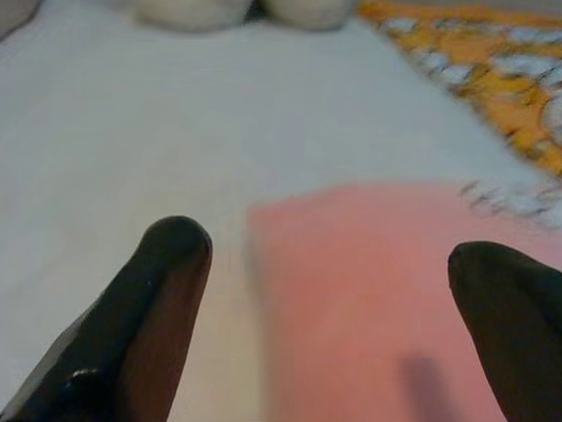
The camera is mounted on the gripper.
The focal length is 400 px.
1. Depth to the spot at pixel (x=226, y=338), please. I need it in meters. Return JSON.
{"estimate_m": 0.288}
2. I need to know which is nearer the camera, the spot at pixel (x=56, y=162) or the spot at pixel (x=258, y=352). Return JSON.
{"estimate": "spot at pixel (x=258, y=352)"}
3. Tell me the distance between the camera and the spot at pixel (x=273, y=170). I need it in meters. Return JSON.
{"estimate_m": 0.466}
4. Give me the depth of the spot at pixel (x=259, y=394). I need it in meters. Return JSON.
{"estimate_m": 0.254}
